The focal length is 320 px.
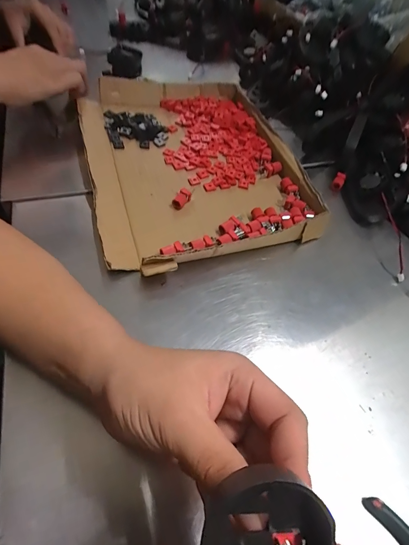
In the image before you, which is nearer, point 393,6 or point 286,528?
point 286,528

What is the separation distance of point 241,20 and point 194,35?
0.170 metres

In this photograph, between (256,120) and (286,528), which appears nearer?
(286,528)

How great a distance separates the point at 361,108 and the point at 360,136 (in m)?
0.064

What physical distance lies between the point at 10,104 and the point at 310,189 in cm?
40.1

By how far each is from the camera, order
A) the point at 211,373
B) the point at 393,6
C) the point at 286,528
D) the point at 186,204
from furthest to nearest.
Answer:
the point at 393,6 → the point at 186,204 → the point at 211,373 → the point at 286,528

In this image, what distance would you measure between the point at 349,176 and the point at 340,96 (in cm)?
13.6

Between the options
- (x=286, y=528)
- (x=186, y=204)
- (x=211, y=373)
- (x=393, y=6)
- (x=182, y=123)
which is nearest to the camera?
(x=286, y=528)

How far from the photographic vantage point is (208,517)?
12.2cm

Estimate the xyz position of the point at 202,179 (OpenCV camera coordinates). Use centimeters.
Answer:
(-0.2, -12.3, 42.0)

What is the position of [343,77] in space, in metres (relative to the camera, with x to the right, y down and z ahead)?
(0.211, -0.296, 0.484)

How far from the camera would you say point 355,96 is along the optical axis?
48.0cm

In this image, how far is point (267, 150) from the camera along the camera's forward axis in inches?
17.86

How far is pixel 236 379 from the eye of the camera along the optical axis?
0.582ft

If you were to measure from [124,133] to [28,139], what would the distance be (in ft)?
0.447

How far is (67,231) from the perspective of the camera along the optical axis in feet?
1.463

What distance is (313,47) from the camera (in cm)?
52.6

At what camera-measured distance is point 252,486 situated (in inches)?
4.84

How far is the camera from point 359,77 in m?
0.491

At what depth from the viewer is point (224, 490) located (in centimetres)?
12.3

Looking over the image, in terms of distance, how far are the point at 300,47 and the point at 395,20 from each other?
19.4 cm

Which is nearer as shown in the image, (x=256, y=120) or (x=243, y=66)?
(x=256, y=120)

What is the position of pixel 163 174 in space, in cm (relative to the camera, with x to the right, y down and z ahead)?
(-5.3, -12.6, 41.1)
